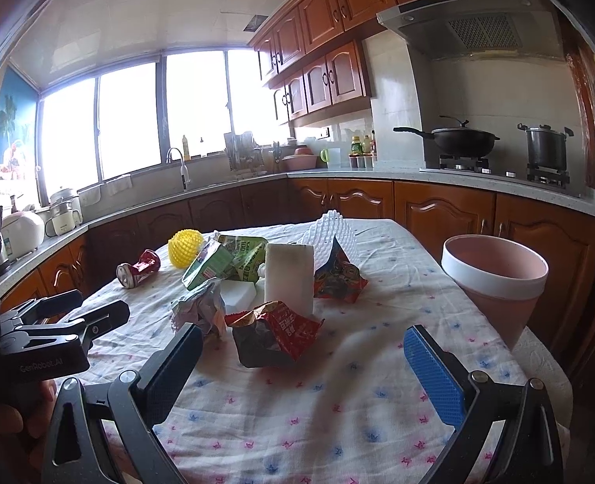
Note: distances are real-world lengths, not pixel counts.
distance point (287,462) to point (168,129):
92.4 in
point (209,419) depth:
5.6 in
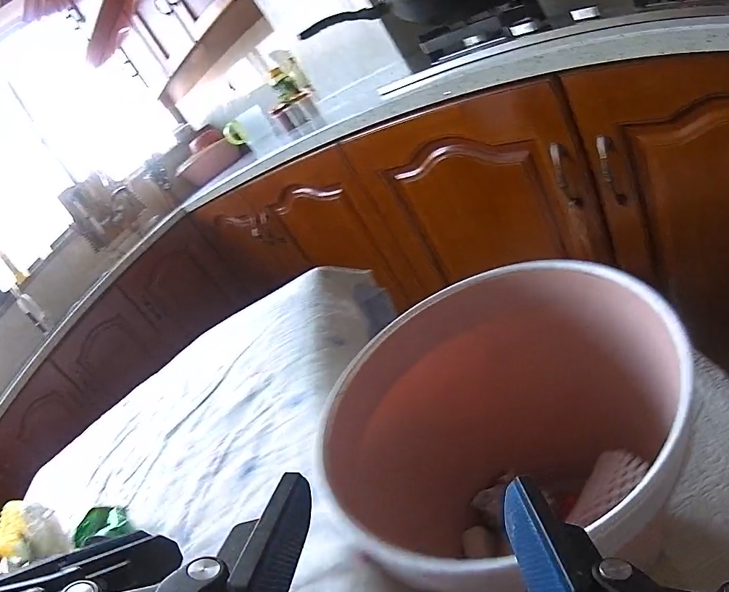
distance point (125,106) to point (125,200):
23.7 in
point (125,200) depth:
66.9 in
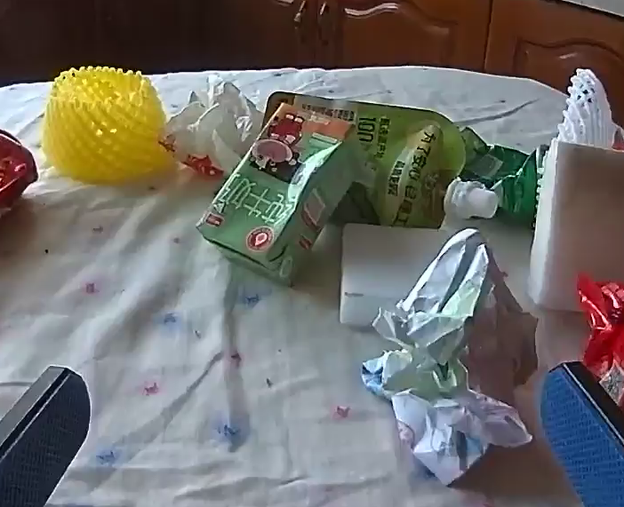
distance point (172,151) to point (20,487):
12.2 in
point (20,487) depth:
3.1 in
